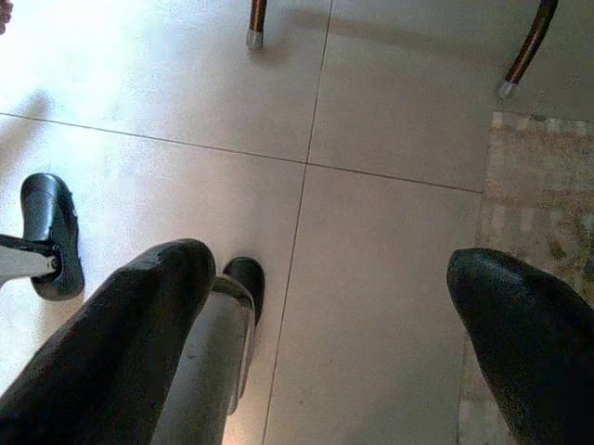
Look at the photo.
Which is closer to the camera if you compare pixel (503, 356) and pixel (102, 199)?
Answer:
pixel (503, 356)
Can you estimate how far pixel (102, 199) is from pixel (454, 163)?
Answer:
57.9 cm
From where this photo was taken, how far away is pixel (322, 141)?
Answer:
61.5 cm
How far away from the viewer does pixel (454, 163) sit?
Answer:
63.0 cm
